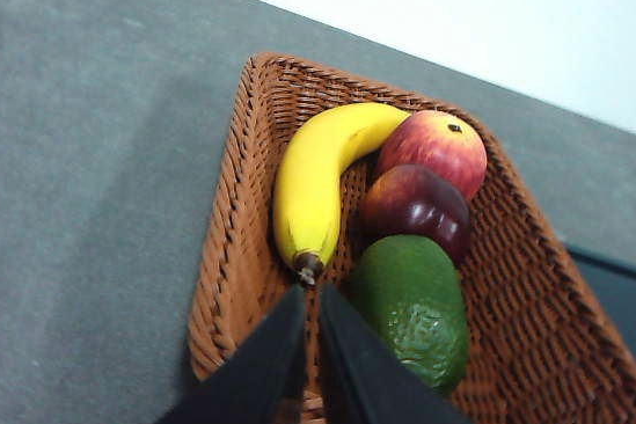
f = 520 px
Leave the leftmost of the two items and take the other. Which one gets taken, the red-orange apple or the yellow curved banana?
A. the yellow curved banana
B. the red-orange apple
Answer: B. the red-orange apple
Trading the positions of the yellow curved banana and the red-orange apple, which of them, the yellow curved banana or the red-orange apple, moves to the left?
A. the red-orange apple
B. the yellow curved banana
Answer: A. the red-orange apple
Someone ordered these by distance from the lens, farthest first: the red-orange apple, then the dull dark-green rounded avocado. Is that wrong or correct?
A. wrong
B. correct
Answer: B. correct
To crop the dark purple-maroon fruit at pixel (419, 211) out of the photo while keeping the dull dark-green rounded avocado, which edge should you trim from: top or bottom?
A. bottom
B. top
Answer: B. top
